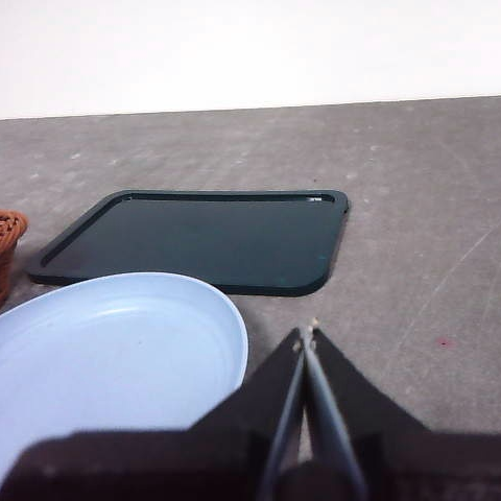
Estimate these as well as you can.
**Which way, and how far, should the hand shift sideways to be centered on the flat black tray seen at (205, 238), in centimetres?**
That's 9.2cm to the left.

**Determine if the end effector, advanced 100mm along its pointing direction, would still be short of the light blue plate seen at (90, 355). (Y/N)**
Y.

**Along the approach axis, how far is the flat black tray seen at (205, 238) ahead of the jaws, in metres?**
0.298m ahead.

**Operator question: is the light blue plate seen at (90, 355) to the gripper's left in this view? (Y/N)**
Y.

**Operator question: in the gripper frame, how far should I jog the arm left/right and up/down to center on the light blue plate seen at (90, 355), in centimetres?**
You'd move 14.8cm to the left and 11.3cm down.

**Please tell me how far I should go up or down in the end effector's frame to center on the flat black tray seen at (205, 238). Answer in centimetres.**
Go 7.4cm down.

